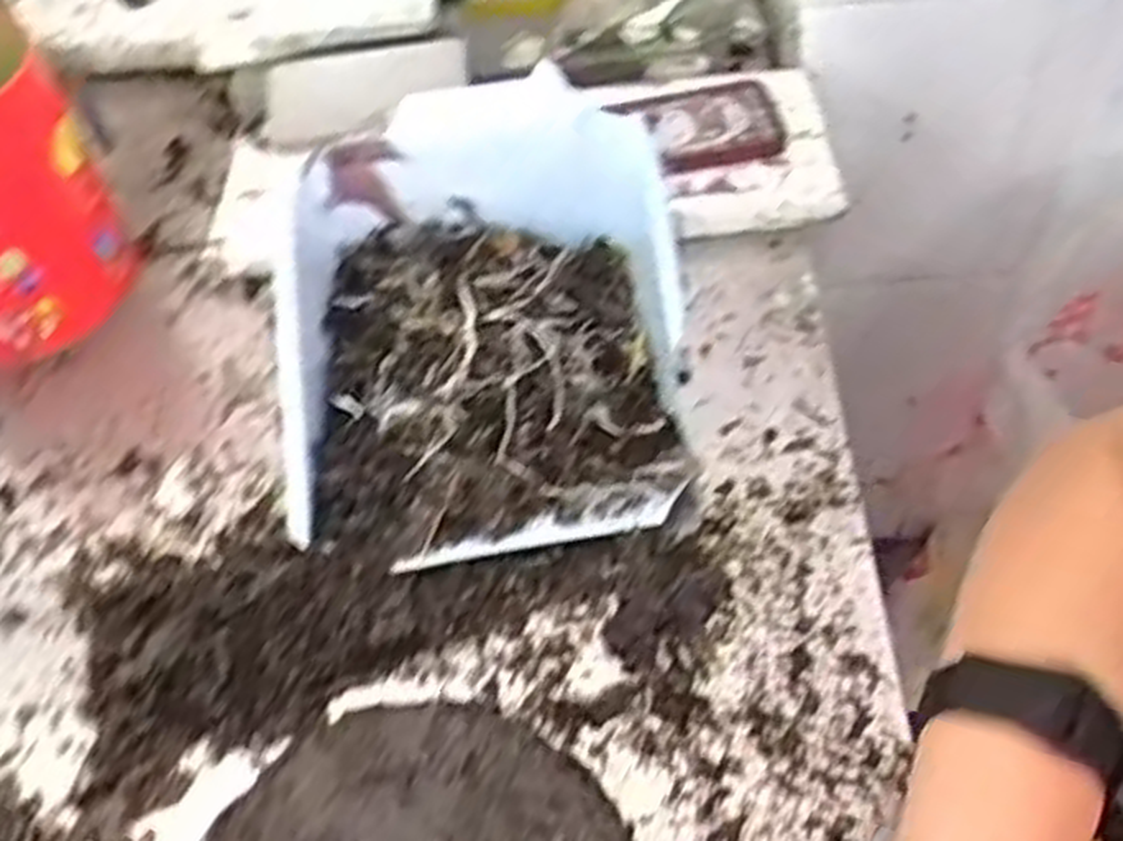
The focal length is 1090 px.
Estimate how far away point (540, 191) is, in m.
0.58
